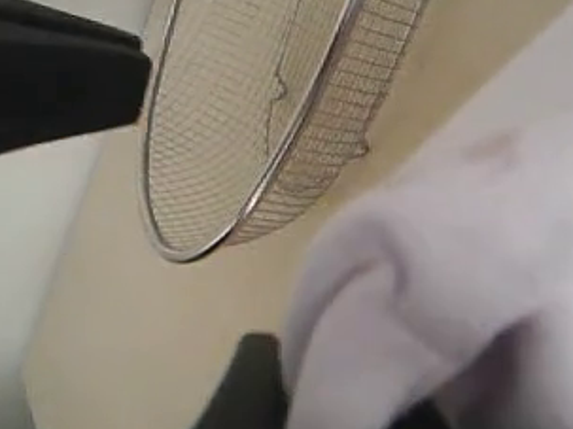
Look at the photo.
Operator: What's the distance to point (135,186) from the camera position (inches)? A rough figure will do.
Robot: 28 inches
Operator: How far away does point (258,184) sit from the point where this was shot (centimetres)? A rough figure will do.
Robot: 38 centimetres
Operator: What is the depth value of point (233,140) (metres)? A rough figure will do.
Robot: 0.52 metres
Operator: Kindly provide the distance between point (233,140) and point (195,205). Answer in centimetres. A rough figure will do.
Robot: 5 centimetres
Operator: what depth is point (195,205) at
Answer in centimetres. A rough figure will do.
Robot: 48 centimetres
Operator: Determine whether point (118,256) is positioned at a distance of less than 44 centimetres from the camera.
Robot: no
